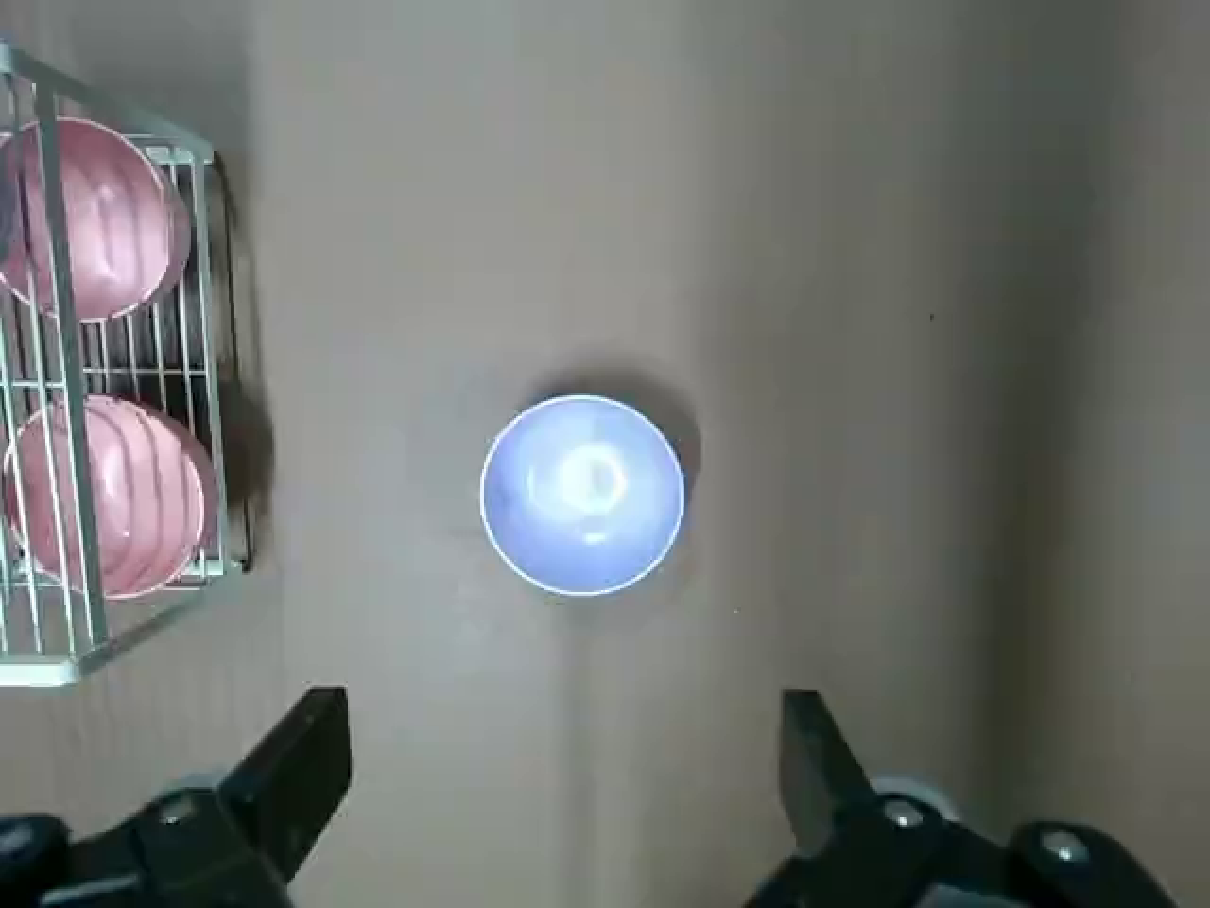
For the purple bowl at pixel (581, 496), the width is 0.14 metres.
